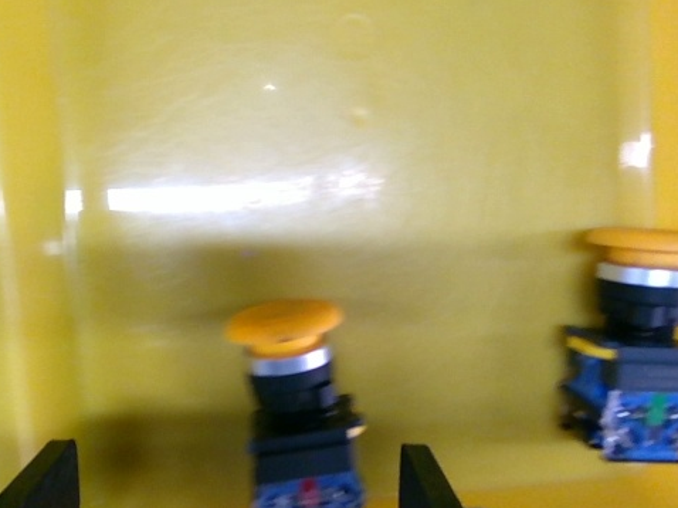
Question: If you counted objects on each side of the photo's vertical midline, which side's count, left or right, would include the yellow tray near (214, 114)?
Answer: Left.

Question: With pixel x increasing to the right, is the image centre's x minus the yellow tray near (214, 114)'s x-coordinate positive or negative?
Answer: Positive.

